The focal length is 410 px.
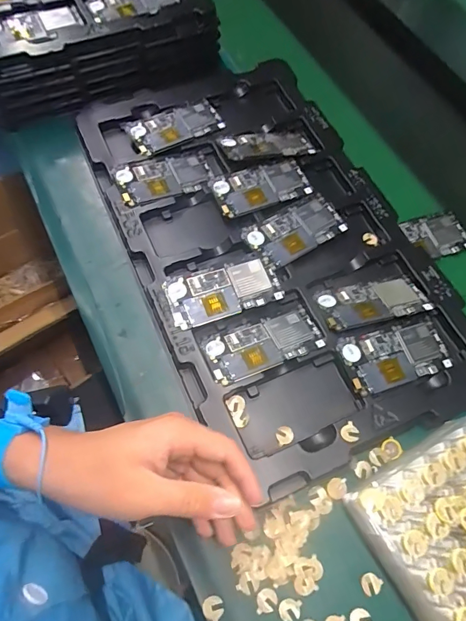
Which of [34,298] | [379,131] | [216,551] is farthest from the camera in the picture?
[379,131]

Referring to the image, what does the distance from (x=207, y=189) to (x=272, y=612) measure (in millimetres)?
466

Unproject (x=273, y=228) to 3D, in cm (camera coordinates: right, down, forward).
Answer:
(5.1, -9.9, 51.2)

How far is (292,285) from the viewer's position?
0.481 metres

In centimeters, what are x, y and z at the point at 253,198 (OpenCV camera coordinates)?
(2.8, -14.0, 53.3)

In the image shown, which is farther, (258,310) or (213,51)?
(213,51)

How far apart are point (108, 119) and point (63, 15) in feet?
0.530

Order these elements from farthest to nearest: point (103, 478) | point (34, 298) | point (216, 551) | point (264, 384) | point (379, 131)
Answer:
point (379, 131) > point (34, 298) > point (264, 384) > point (216, 551) > point (103, 478)

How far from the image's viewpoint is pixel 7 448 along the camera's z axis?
0.300 metres

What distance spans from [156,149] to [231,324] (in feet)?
0.880

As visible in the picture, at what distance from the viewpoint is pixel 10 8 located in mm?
598

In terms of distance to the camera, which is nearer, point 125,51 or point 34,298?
point 125,51

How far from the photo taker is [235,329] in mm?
455

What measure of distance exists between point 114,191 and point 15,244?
797 mm

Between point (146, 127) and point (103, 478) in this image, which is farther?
point (146, 127)

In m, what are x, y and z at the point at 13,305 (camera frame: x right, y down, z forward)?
(-0.466, -0.008, 0.898)

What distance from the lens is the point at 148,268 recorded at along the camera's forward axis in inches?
19.13

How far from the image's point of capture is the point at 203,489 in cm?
27.6

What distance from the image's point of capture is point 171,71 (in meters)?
0.625

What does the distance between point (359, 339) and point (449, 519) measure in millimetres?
185

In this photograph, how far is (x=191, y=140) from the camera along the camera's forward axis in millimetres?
573

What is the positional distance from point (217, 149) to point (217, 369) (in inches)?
12.00

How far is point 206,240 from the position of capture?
50.9cm
